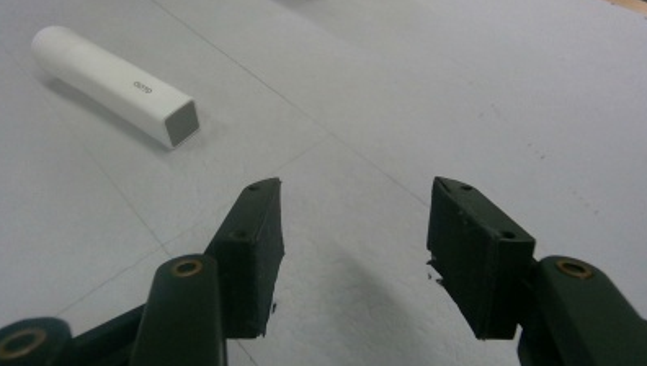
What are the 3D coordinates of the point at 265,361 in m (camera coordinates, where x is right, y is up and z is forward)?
(-0.019, -0.058, 0.113)

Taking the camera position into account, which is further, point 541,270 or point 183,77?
point 183,77

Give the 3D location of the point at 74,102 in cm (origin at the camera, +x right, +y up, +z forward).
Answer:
(-12.5, 4.1, 17.7)

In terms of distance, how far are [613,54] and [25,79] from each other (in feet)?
1.212

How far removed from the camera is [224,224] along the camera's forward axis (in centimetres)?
7.7

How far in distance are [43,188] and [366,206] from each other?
5.30 inches

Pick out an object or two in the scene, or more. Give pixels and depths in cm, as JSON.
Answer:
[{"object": "short white marker-like stick", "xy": [113, 84], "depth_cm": 15.8}]

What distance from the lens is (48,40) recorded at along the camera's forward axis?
169mm

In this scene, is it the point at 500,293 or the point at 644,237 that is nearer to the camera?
the point at 500,293

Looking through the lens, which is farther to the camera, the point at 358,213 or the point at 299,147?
the point at 299,147

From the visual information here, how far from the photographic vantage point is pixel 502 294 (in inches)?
2.77

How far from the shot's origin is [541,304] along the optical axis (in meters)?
0.063

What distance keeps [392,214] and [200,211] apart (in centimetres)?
8.0

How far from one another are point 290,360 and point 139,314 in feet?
0.208

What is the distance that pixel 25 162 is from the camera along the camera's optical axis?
153 mm

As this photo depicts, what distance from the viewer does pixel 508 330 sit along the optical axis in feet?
0.237

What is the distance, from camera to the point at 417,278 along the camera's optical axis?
0.135 metres

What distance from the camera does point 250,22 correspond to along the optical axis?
0.778 feet
